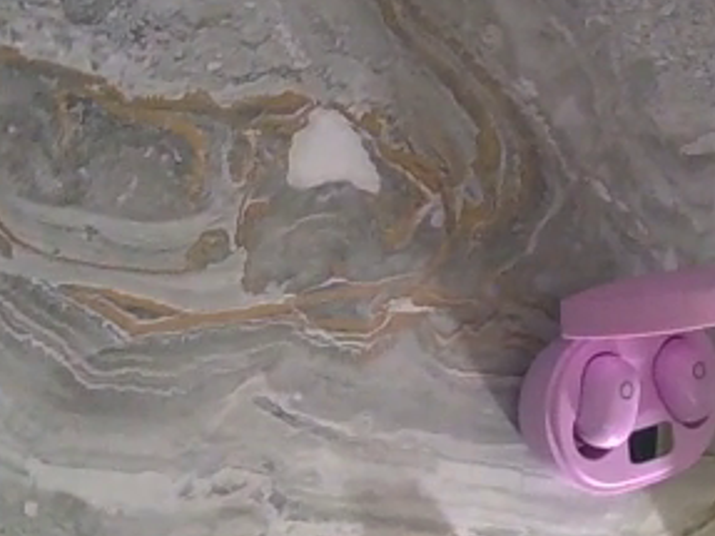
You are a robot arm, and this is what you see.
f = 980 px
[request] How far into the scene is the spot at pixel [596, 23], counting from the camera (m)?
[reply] Approx. 0.252 meters
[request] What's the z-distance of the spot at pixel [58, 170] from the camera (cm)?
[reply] Approx. 18.9 centimeters
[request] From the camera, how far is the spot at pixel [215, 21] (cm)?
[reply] Approx. 20.4 centimeters
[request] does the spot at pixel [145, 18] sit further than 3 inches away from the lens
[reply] Yes
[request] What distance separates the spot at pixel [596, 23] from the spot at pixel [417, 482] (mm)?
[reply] Approx. 127 millimeters
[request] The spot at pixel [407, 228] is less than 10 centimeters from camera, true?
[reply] No
